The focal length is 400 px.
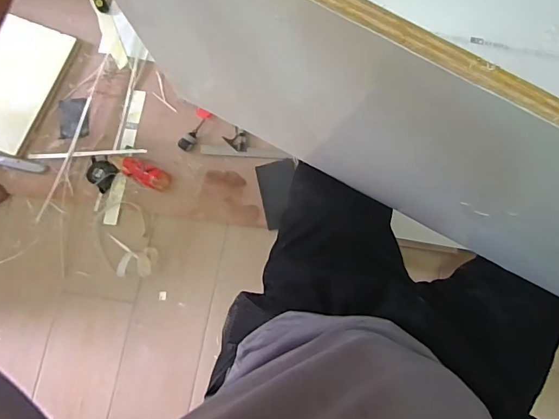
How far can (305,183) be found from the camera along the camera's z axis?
2.016 ft

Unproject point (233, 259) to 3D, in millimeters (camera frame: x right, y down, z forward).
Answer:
(-113, 132, 1172)

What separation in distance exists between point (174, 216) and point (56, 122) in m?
0.436

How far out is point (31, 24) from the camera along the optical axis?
1.232 metres

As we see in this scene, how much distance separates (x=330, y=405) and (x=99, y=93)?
120.2cm

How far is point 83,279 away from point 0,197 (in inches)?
13.18

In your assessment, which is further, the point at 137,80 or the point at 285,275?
the point at 137,80

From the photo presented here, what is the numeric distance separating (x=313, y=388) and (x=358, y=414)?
0.125 ft

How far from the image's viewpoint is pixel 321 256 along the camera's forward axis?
549mm

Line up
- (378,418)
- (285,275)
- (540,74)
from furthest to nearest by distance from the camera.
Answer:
1. (540,74)
2. (285,275)
3. (378,418)

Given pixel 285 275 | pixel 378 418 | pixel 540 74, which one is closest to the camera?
pixel 378 418

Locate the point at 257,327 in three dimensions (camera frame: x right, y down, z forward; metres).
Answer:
(-0.022, 0.153, 0.563)

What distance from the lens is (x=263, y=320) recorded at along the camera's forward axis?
56.7 cm

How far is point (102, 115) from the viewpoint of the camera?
126.1 centimetres

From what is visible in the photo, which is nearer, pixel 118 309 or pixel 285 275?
pixel 285 275

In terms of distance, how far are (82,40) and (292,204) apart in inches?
39.29

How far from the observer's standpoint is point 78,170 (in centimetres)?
125.2

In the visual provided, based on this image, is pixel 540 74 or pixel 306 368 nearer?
pixel 306 368

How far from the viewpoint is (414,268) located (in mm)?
1130

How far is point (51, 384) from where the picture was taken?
127.5 cm

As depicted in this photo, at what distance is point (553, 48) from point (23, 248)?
5.534 feet

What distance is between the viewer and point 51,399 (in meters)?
1.274

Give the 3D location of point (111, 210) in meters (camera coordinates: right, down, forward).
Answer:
(-0.449, -0.005, 1.238)
